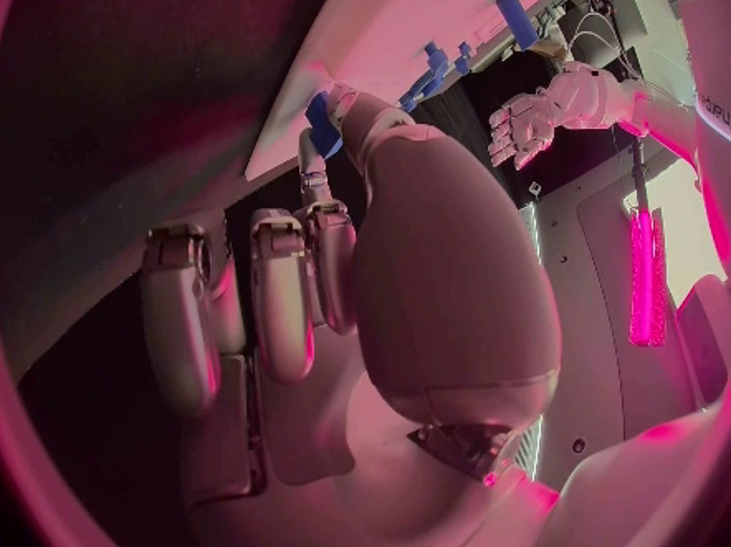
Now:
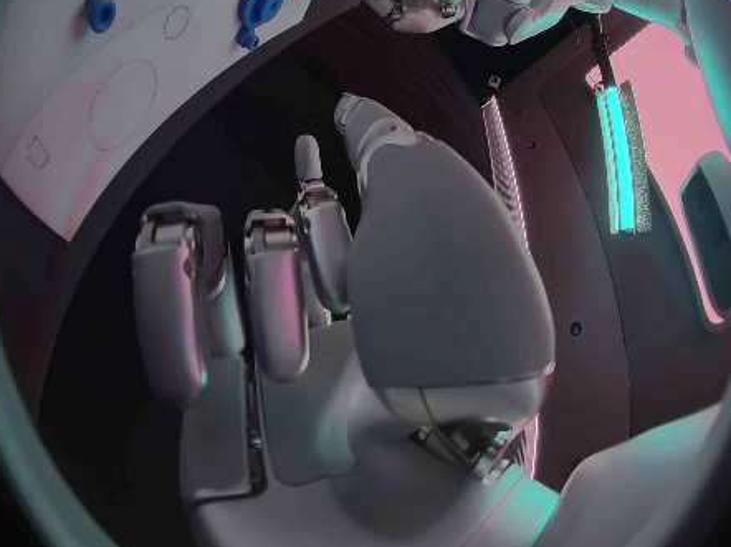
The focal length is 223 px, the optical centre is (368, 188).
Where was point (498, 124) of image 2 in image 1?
[533, 232]
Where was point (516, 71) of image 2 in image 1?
[558, 184]
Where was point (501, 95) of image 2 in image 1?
[540, 203]
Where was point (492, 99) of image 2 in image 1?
[530, 205]
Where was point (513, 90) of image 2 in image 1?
[552, 201]
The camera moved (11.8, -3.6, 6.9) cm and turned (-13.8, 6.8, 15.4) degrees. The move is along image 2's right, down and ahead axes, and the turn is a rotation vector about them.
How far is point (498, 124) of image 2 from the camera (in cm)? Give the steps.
Same point in image 1: (533, 232)
Lens distortion: too large to triangulate
Depth by eye: about 219.4 cm
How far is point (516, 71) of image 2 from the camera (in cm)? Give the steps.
Same point in image 1: (558, 184)
Lens distortion: too large to triangulate
Depth by eye: about 222.9 cm
